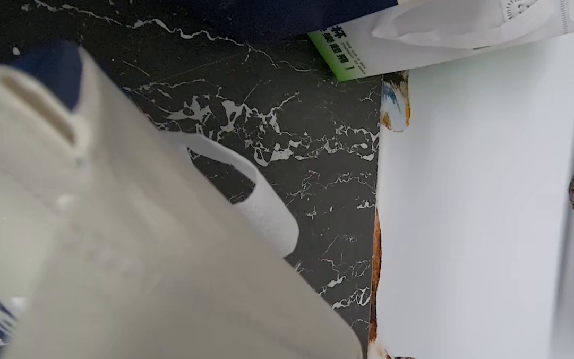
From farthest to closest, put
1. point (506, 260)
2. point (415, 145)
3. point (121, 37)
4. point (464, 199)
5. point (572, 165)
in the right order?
point (415, 145) > point (464, 199) > point (506, 260) > point (572, 165) > point (121, 37)

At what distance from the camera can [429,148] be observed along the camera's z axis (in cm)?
46.9

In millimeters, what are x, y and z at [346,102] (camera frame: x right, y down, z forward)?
(77, -88, 449)

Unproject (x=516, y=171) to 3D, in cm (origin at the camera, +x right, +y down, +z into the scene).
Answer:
(27.2, -1.0, 38.2)

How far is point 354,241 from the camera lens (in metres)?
0.484

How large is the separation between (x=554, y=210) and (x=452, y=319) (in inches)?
7.59

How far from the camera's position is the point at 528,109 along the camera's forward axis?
37.3 centimetres

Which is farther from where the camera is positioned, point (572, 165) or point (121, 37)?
point (572, 165)

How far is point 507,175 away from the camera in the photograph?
39.0 cm

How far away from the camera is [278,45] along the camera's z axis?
0.384 m

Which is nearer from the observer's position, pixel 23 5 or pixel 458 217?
pixel 23 5

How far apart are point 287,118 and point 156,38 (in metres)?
0.137

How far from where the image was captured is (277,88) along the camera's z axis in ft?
1.262

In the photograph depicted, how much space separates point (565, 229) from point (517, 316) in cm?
11.6

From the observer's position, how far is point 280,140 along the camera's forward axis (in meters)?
0.392

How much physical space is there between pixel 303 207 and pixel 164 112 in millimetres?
175

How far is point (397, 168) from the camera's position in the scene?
1.666 ft

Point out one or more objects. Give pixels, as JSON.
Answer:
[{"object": "cream panel", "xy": [143, 356]}]
